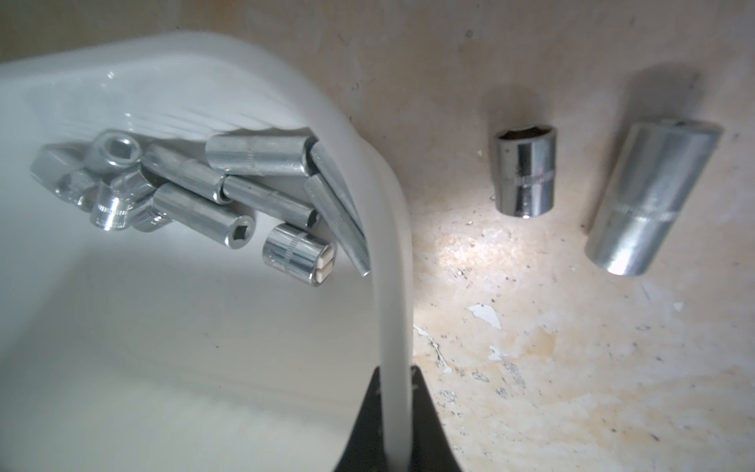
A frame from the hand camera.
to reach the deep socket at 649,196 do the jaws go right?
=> yes
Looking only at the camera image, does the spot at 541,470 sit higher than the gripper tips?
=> No.
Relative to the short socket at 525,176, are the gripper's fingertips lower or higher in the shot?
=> In the shot, the gripper's fingertips appear lower than the short socket at 525,176.
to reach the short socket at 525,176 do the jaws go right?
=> yes
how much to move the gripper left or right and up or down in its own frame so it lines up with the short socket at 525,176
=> Shift 4.5 centimetres to the right and 6.4 centimetres up.
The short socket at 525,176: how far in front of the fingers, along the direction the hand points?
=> That'd be 2.4 centimetres.
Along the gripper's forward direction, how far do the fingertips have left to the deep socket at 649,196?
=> 1.6 centimetres.
